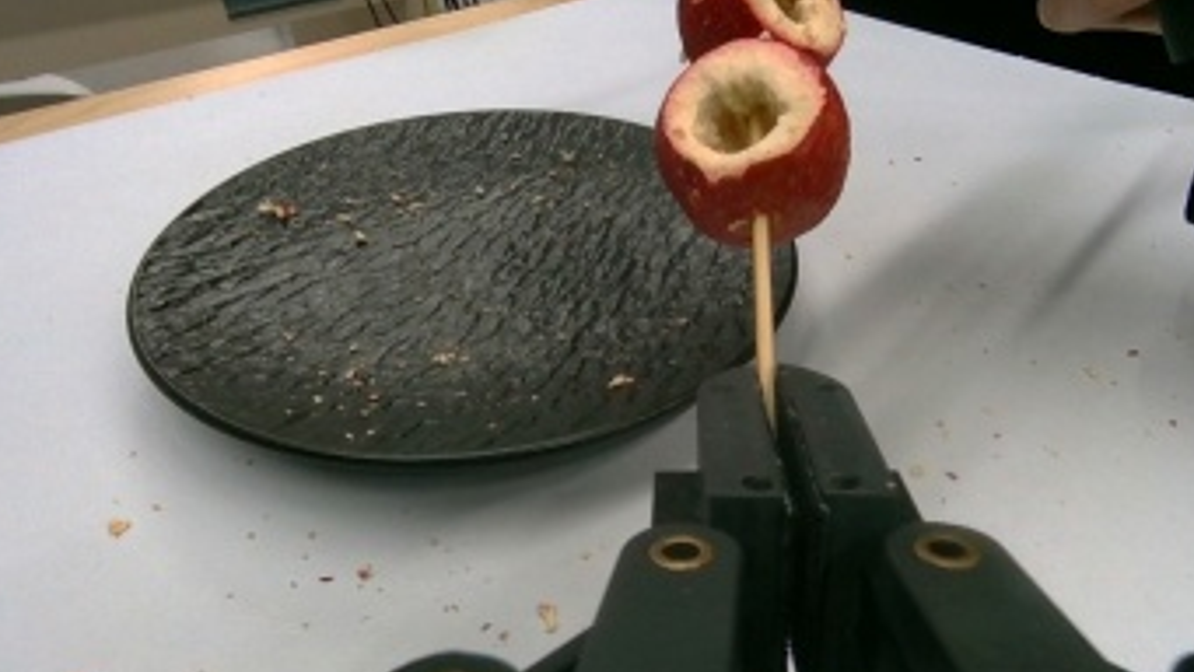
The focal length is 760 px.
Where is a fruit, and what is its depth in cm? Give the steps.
Pixel: (751, 120)
Edge pixels: (711, 55), (800, 233)
Span in pixels = sqrt((800 - 711)**2 + (233 - 55)**2) = 199 px
Actual span ~ 2.8 cm
Distance from the camera = focal length * actual span / span in pixels = 760 * 2.8 / 199 = 10.7 cm
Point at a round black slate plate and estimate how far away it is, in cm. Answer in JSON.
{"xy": [442, 292], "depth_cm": 25.3}
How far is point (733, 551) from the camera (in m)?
0.072
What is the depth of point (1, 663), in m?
0.161
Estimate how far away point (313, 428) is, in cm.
18.8
